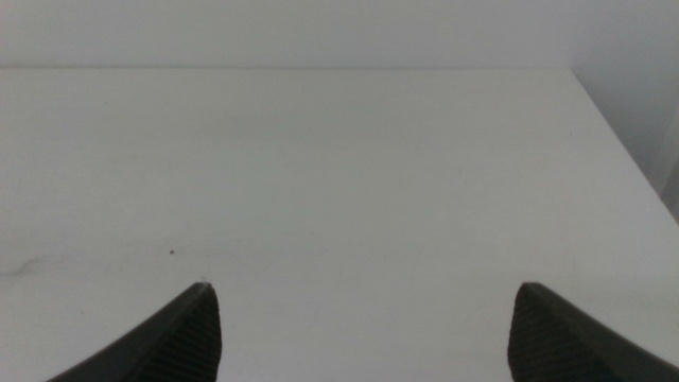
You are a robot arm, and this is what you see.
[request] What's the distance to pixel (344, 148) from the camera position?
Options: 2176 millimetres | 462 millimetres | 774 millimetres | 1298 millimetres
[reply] 462 millimetres
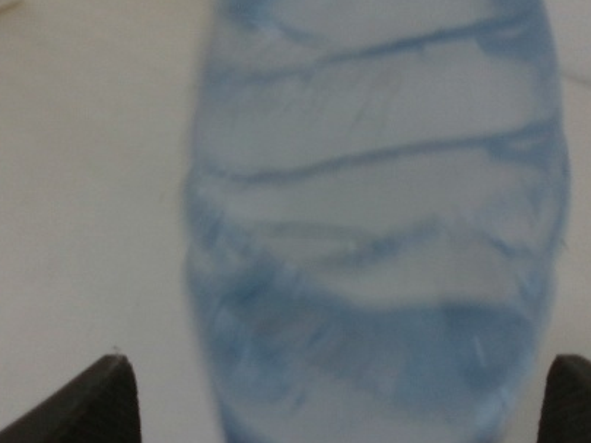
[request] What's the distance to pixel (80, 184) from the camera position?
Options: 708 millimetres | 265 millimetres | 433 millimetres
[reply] 265 millimetres
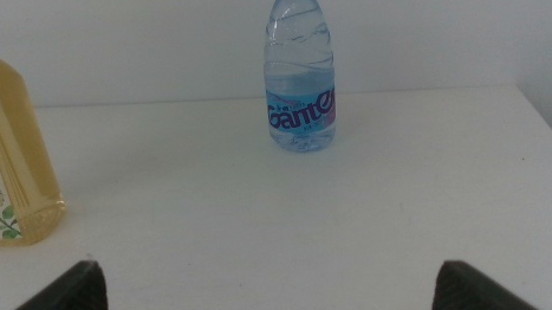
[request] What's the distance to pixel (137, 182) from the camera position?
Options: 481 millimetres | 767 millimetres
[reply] 481 millimetres
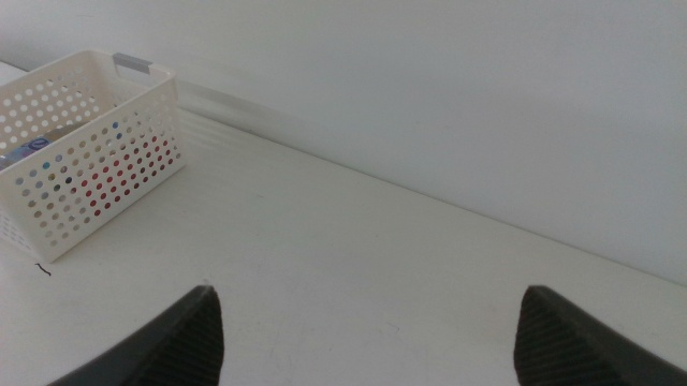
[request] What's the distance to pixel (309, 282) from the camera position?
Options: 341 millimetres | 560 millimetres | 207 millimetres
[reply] 560 millimetres
